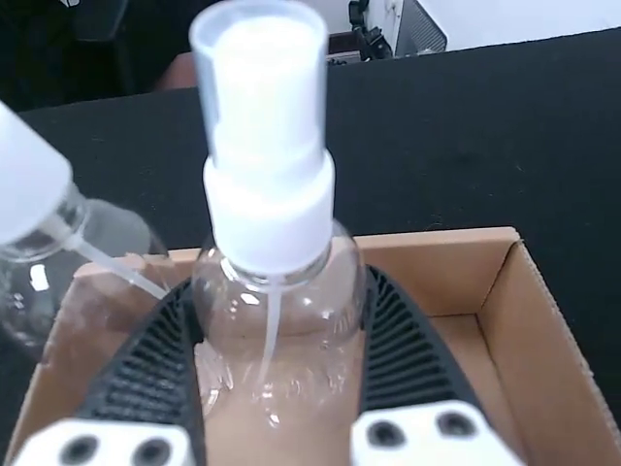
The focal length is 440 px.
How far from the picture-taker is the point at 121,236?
0.10 m

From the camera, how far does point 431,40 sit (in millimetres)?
1078

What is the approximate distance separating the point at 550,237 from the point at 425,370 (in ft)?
0.50

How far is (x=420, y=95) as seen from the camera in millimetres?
287

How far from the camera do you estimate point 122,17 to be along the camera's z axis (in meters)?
0.81

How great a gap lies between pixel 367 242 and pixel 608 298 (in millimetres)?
113

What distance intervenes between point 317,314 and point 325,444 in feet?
0.25

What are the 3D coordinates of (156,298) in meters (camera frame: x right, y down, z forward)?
(-0.037, 0.018, 0.110)

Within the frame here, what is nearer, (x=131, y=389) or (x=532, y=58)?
(x=131, y=389)

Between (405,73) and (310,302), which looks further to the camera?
(405,73)

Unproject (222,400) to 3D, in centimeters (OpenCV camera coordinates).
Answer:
(-3.2, 6.7, 17.1)

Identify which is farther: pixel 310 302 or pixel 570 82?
pixel 570 82

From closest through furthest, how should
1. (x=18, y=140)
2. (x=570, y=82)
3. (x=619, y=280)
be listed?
(x=18, y=140), (x=619, y=280), (x=570, y=82)

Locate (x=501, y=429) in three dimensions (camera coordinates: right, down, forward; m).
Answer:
(0.070, 0.072, 0.158)

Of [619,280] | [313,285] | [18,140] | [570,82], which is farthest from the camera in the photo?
[570,82]

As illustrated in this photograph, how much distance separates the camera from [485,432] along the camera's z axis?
0.07 meters

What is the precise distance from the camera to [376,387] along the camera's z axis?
8.9 centimetres

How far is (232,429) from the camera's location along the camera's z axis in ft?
0.54

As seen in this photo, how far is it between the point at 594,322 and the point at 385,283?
12.1 cm

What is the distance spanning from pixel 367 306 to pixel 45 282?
0.240 ft

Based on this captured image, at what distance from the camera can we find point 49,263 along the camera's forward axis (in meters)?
0.09

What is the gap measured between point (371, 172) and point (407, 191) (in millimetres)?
24

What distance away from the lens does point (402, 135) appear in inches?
10.42
